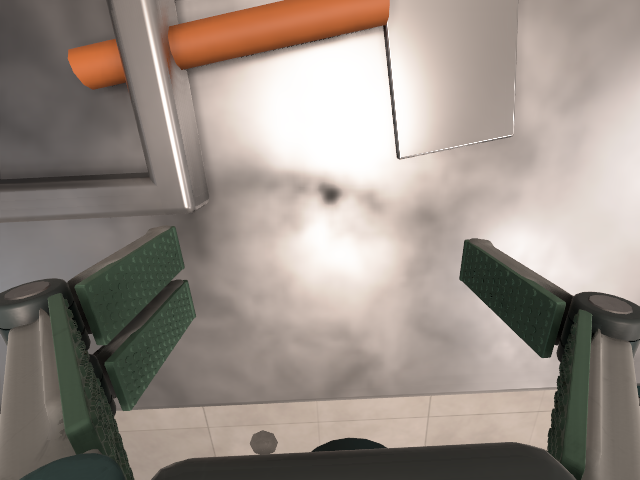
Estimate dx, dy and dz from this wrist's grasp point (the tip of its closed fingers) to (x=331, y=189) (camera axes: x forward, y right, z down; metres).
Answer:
(0.040, 0.006, -0.053)

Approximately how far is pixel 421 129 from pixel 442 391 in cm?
24.5

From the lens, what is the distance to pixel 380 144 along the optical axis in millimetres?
205

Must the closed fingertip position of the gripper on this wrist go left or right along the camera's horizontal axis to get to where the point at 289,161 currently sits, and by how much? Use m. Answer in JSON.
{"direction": "left", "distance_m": 0.024}

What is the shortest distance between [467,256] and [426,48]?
5.08 inches

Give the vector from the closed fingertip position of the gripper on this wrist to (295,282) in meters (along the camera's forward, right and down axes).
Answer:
(0.066, -0.023, 0.019)

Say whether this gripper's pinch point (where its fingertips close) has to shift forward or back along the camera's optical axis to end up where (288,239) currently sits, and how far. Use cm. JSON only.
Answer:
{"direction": "forward", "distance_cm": 5.3}

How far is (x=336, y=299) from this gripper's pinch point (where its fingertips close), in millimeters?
81

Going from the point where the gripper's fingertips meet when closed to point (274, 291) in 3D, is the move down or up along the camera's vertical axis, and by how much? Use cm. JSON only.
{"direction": "down", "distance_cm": 2.7}

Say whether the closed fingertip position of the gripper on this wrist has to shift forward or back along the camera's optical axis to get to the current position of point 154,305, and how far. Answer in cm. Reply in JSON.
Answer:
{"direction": "back", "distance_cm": 2.6}

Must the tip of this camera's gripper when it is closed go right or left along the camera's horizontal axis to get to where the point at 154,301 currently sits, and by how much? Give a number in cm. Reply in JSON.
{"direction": "left", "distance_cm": 8.9}

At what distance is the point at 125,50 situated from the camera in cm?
15.3

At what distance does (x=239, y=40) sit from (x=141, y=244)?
0.403ft

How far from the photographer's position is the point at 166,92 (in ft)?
0.529

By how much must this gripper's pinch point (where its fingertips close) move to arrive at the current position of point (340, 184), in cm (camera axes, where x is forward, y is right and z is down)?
(3.9, 1.3, -5.7)

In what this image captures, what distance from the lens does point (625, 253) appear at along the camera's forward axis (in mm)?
237

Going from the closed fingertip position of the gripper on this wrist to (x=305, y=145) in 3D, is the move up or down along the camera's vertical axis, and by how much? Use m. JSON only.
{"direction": "up", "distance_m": 0.082}

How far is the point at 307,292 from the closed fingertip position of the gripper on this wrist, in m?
0.076

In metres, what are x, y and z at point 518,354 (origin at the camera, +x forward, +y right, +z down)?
(0.272, 0.184, 0.106)

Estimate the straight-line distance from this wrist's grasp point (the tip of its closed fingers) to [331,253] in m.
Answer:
0.059
